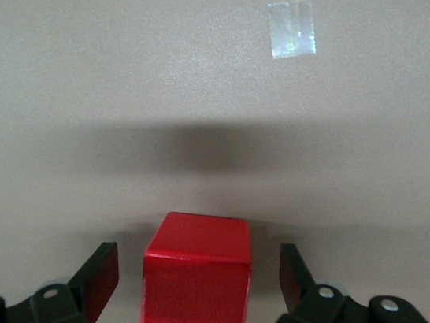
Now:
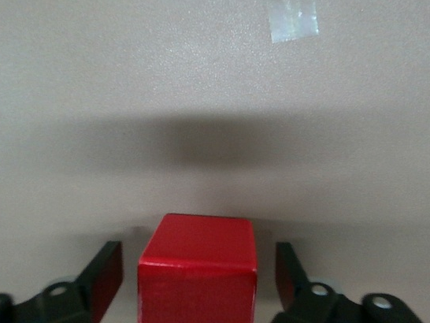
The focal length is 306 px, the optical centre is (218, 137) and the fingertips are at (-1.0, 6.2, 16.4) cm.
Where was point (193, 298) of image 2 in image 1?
[193, 288]
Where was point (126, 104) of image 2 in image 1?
[136, 109]
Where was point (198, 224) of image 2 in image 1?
[198, 223]
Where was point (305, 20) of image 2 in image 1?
[303, 40]
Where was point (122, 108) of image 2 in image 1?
[132, 112]
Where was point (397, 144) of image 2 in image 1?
[384, 156]
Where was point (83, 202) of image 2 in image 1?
[91, 198]
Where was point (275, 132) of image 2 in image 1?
[272, 140]
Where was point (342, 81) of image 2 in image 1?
[335, 96]
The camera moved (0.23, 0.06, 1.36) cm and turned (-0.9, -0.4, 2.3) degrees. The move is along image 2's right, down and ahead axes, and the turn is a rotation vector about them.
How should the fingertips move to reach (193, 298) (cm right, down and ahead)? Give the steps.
Match in image 1: (193, 288)
Lens distortion: small
Corrected for the turn = (193, 288) rotated by (0.9, 0.4, -2.3) degrees = (201, 283)
Parallax in y = 283 - 298 = -15 px
Pixels from centre = 283 - 137 = 146 px
Depth = (focal length · move down - pixels from centre · move ahead) / parallax = (306 · 0.06 - 146 · 1.36) / (-15) = (18.36 - 198.56) / (-15) = -180.2 / (-15) = 12.0 cm
Right of the camera = (x - centre x) · depth / focal length = (193 - 218) · 12.0 / 306 = -1.0 cm
Down from the camera = (y - centre y) · depth / focal length = (298 - 137) · 12.0 / 306 = 6.3 cm
From the fingertips = (right, down, depth) - fingertips = (-1.0, 6.3, 12.0) - (-1.0, 6.2, 16.4) = (0.0, 0.1, -4.4) cm
If I closed now, would that point be between the fingertips? maybe
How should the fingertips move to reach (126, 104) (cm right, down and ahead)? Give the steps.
Match in image 1: (136, 109)
Lens distortion: small
Corrected for the turn = (136, 109) rotated by (0.9, 0.4, -2.3) degrees = (137, 107)
Parallax in x = 137 - 126 = 11 px
Pixels from centre = 137 - 218 = -81 px
Depth = (focal length · move right - pixels from centre · move ahead) / parallax = (306 · 0.23 - (-81) · 1.36) / 11 = (70.38 - (-110.16)) / 11 = 180.54 / 11 = 16.4 cm
Right of the camera = (x - centre x) · depth / focal length = (126 - 218) · 16.4 / 306 = -4.9 cm
Down from the camera = (y - centre y) · depth / focal length = (104 - 137) · 16.4 / 306 = -1.8 cm
From the fingertips = (right, down, depth) - fingertips = (-4.9, -1.8, 16.4) - (-1.0, 6.2, 16.4) = (-3.9, -8.0, 0.0) cm
If I closed now, would that point be between the fingertips? no
